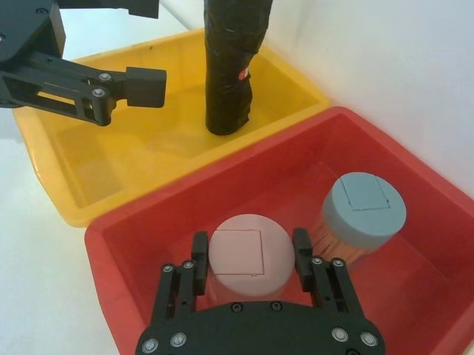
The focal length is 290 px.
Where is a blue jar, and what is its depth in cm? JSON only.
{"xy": [366, 211], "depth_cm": 17.9}
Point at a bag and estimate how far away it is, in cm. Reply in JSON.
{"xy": [229, 67], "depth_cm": 23.3}
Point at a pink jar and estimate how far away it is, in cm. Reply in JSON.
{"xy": [248, 266], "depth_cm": 15.5}
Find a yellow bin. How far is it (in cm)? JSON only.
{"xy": [111, 170], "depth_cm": 28.2}
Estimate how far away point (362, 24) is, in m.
0.242
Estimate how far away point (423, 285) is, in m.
0.236
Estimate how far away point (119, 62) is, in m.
0.270
